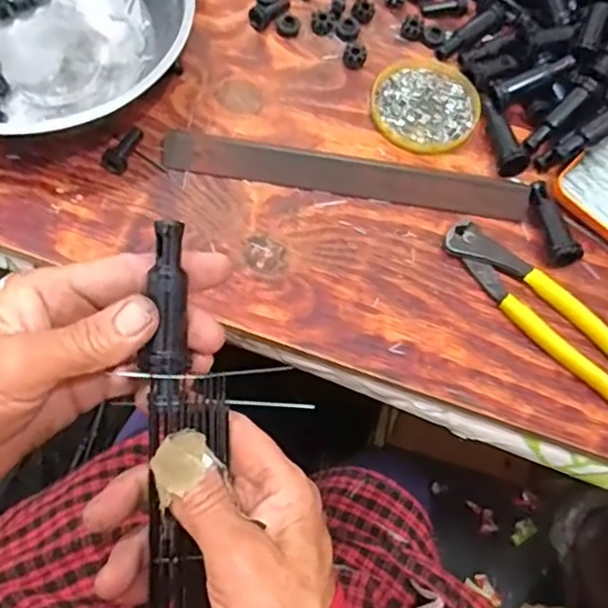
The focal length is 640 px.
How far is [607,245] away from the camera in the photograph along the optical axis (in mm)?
476

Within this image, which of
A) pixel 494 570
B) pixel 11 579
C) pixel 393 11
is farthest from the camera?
pixel 494 570

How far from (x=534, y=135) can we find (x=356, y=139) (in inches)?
5.49

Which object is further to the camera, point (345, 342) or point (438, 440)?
point (438, 440)

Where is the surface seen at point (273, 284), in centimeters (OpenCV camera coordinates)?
(-2.1, -1.3, 44.3)

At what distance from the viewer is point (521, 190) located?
0.471 m

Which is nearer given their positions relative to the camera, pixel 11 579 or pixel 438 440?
pixel 11 579

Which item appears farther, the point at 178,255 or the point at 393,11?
the point at 393,11

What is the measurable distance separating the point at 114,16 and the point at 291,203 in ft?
0.725

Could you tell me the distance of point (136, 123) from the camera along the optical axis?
486mm

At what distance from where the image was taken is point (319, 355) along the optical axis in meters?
0.426

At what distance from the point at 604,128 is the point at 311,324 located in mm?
262

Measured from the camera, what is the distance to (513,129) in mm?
500

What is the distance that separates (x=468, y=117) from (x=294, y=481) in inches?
13.61

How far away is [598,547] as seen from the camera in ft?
3.661

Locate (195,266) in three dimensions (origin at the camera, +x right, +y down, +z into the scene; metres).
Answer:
(-0.049, -0.017, 0.292)

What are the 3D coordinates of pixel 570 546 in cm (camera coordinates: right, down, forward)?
(47.4, 43.1, 113.5)

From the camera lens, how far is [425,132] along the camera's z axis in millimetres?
499

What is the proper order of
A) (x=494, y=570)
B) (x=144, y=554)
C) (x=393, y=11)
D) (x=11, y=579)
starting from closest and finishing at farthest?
(x=144, y=554), (x=11, y=579), (x=393, y=11), (x=494, y=570)

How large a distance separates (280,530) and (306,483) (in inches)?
0.99

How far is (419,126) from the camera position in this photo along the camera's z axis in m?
0.501

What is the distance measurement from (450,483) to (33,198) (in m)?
0.910

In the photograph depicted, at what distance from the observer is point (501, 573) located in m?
1.099
